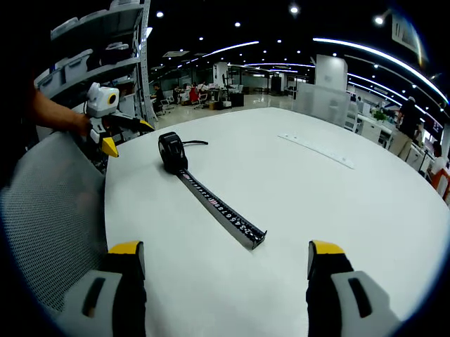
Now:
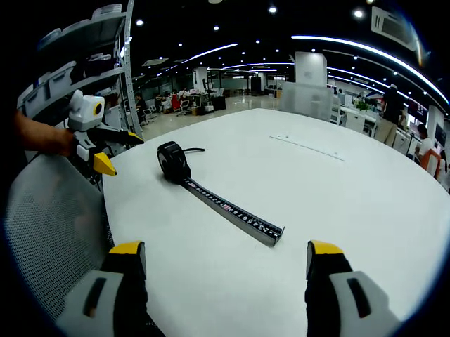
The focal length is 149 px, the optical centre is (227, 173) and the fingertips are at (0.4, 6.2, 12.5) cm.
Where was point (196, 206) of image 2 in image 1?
[187, 198]
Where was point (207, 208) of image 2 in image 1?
[196, 201]
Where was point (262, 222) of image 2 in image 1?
[245, 223]
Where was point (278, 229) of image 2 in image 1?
[260, 232]
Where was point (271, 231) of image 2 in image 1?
[252, 234]
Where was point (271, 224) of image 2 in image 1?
[254, 225]
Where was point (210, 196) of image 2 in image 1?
[200, 189]
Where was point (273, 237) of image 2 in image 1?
[252, 240]
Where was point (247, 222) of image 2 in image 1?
[230, 221]
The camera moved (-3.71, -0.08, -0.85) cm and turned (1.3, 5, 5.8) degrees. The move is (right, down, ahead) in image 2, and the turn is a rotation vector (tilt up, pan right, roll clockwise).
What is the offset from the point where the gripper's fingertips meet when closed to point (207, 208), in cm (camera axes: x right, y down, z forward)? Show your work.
In image 1: (196, 201)
Lens distortion: small
Without the rotation = (196, 201) rotated by (-1.3, -5, -5.8) degrees = (185, 209)
Shift in x = 185 - 207 = -22 px
Pixels from centre = 185 - 227 = -42 px
Depth = (focal length * move right - pixels from centre * move ahead) / shift = (149 * (-3.71) - (-42) * (-0.85)) / (-22) = (-552.79 - 35.7) / (-22) = -588.49 / (-22) = 26.7 cm
Right of the camera ~ -3.7 cm
Down from the camera ~ 6.5 cm
Offset = (right, down, depth) - fingertips = (-3.7, 6.5, 26.7) - (0.4, 6.2, 12.5) = (-4.1, 0.3, 14.2) cm
Between the fingers? no
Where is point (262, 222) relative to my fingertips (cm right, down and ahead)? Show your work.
In image 1: (245, 223)
Lens distortion: small
Without the rotation = (245, 223) rotated by (-1.3, -5, -5.8) degrees = (237, 225)
Shift in x = 237 - 262 = -25 px
Pixels from centre = 237 - 227 = 10 px
Depth = (focal length * move right - pixels from centre * move ahead) / shift = (149 * (-3.71) - 10 * (-0.85)) / (-25) = (-552.79 - (-8.5)) / (-25) = -544.29 / (-25) = 21.8 cm
Right of the camera ~ 5.4 cm
Down from the camera ~ 7.6 cm
Offset = (right, down, depth) - fingertips = (5.4, 7.6, 21.8) - (0.4, 6.2, 12.5) = (5.0, 1.4, 9.3) cm
Between the fingers? no
